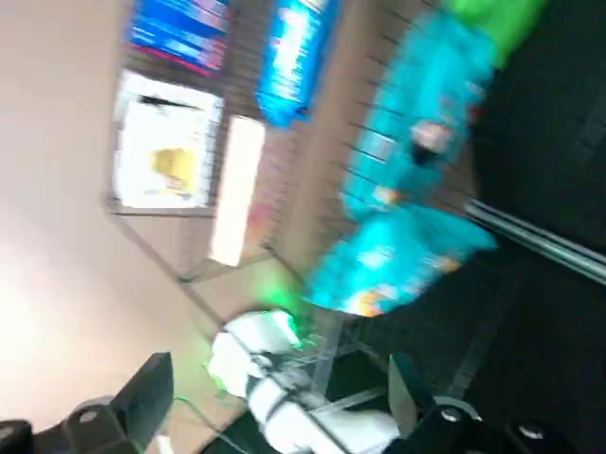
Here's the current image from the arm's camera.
**Please compare point 26,174 and the teal packets located at 393,255 and say which is nearer to the camera.
1. point 26,174 2. the teal packets located at 393,255**
2. the teal packets located at 393,255

**More than 100 cm between the camera and point 239,393?
1. Yes 2. No**
2. No

**How far away does point 297,230 sit from the point where this was shot?
1. 69 cm 2. 278 cm 3. 139 cm**
1. 69 cm

**Given point 538,218 and point 87,106, return the one farther from the camera.
1. point 538,218 2. point 87,106**
1. point 538,218

**Is point 580,340 farther from the camera than point 399,160?
1. Yes 2. No**
1. Yes

